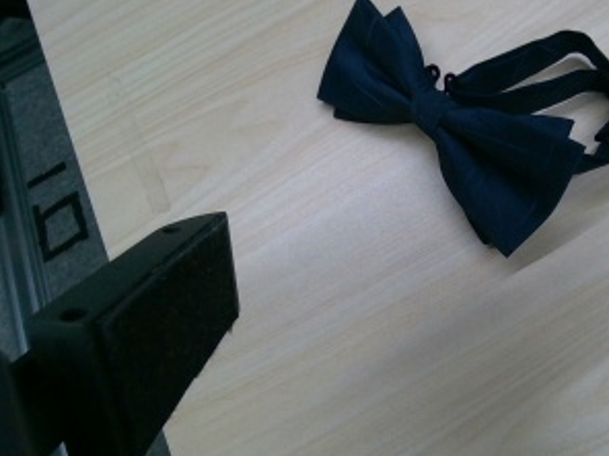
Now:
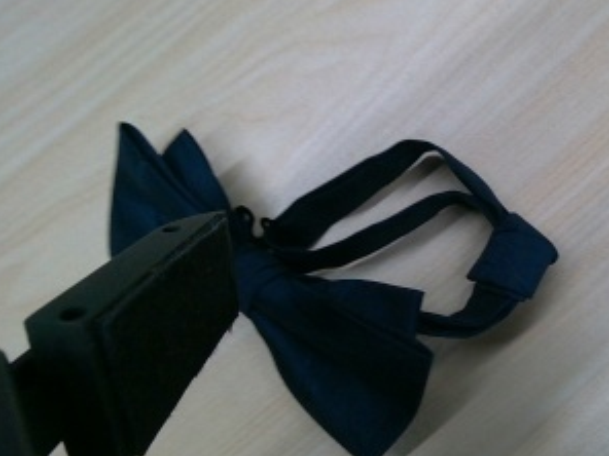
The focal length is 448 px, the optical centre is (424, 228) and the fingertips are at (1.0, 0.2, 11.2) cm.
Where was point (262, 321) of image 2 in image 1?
[444, 135]
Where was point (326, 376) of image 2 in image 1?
[486, 179]
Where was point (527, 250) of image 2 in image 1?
out of view
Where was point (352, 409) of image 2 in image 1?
[502, 205]
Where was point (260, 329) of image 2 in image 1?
[441, 142]
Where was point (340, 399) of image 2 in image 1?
[494, 196]
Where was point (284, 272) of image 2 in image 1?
[464, 105]
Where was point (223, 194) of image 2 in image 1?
[421, 55]
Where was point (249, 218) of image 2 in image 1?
[436, 74]
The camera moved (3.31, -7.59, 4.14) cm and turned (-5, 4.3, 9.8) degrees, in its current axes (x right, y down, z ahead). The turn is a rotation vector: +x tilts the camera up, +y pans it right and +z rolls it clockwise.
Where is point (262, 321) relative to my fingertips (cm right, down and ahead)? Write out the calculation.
In image 1: (444, 135)
Lens distortion: small
Corrected for the turn = (444, 135) rotated by (5, -4.3, -9.8) degrees = (391, 94)
Parallax in y = 94 - 321 = -227 px
Pixels from centre = 94 - 228 = -134 px
Depth = (focal length · move down - pixels from centre · move ahead) / parallax = (448 · (-7.59) - (-134) · 4.14) / (-227) = (-3400.32 - (-554.76)) / (-227) = -2845.56 / (-227) = 12.5 cm
Right of the camera = (x - centre x) · depth / focal length = (262 - 424) · 12.5 / 448 = -4.5 cm
Down from the camera = (y - centre y) · depth / focal length = (321 - 228) · 12.5 / 448 = 2.6 cm
From the fingertips = (right, down, depth) - fingertips = (-4.5, 2.6, 12.5) - (1.0, 0.2, 11.2) = (-5.5, 2.4, 1.3) cm
Between the fingers? no
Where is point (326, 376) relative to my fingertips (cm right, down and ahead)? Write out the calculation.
In image 1: (486, 179)
Lens distortion: small
Corrected for the turn = (486, 179) rotated by (5, -4.3, -9.8) degrees = (440, 132)
Parallax in y = 132 - 376 = -244 px
Pixels from centre = 132 - 228 = -96 px
Depth = (focal length · move down - pixels from centre · move ahead) / parallax = (448 · (-7.59) - (-96) · 4.14) / (-244) = (-3400.32 - (-397.44)) / (-244) = -3002.88 / (-244) = 12.3 cm
Right of the camera = (x - centre x) · depth / focal length = (326 - 424) · 12.3 / 448 = -2.7 cm
Down from the camera = (y - centre y) · depth / focal length = (376 - 228) · 12.3 / 448 = 4.1 cm
From the fingertips = (right, down, depth) - fingertips = (-2.7, 4.1, 12.3) - (1.0, 0.2, 11.2) = (-3.7, 3.9, 1.1) cm
Between the fingers? no
